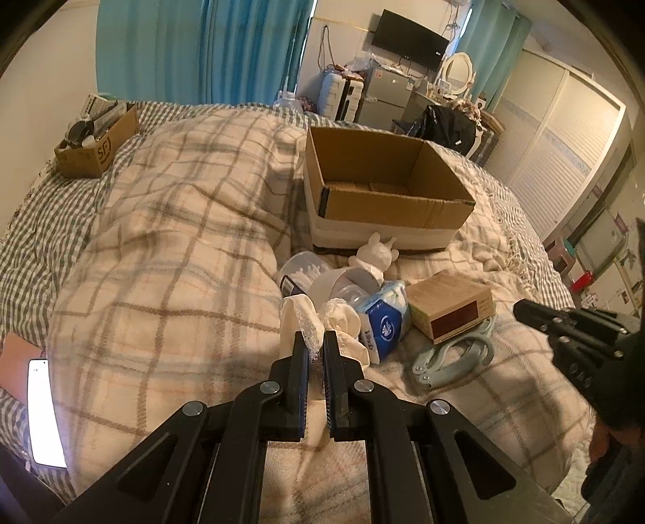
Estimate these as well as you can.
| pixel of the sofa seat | Not in this picture. |
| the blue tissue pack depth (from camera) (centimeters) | 21.9 |
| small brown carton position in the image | <451, 306> |
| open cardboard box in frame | 1. |
